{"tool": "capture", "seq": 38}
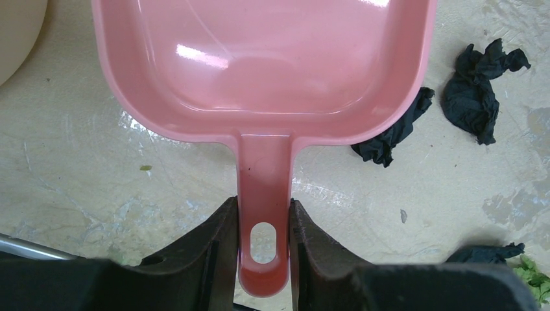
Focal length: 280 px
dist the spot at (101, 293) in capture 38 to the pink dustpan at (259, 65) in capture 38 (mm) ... 129
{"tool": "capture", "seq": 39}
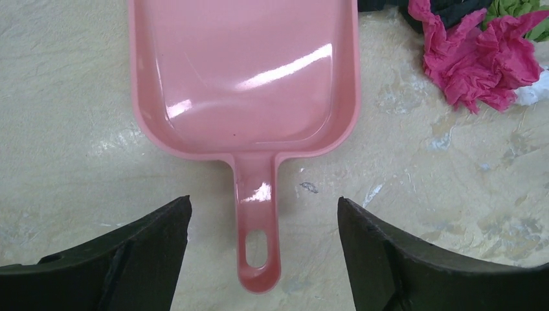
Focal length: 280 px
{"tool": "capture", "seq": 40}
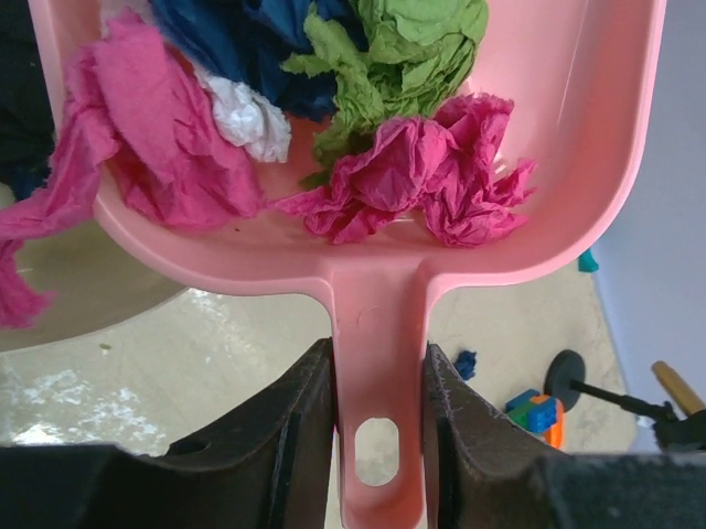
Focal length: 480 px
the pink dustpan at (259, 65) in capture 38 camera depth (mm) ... 144
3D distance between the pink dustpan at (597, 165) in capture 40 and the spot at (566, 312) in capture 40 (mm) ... 712
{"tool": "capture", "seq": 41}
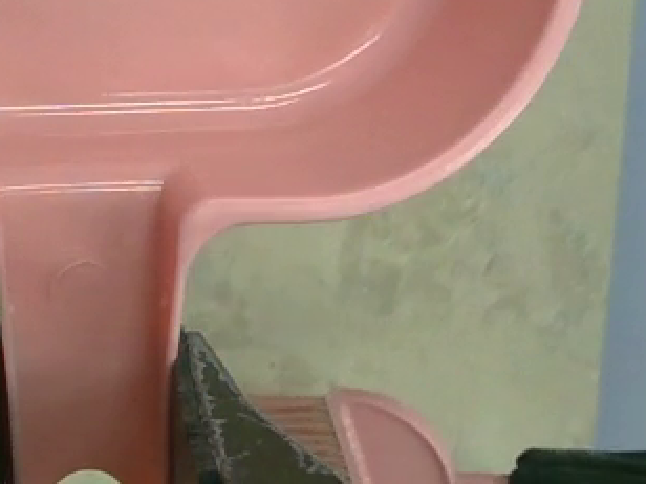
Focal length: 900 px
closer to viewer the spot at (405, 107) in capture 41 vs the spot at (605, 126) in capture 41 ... spot at (405, 107) in capture 41
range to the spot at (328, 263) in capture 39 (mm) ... 218
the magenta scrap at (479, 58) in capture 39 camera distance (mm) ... 203
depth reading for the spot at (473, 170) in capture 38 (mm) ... 242
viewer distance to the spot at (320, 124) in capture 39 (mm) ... 204
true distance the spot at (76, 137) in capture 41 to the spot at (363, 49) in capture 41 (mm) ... 48
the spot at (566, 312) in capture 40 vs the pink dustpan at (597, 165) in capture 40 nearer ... pink dustpan at (597, 165) in capture 40
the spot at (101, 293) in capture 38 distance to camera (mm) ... 33
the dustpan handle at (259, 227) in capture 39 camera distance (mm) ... 175
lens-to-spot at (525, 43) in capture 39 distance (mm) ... 181
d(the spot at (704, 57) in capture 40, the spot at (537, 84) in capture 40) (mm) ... 538
